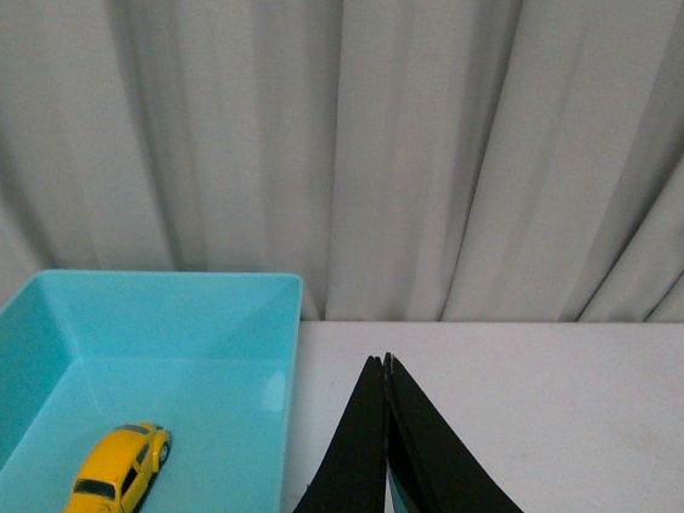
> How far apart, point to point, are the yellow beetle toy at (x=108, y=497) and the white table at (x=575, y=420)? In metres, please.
0.386
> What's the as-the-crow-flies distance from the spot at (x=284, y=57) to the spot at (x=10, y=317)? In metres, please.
0.302
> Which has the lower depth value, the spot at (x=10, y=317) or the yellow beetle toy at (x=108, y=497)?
yellow beetle toy at (x=108, y=497)
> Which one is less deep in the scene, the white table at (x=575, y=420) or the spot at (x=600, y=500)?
spot at (x=600, y=500)
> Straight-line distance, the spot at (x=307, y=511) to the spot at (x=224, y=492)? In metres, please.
0.348
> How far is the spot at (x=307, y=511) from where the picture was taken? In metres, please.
0.061
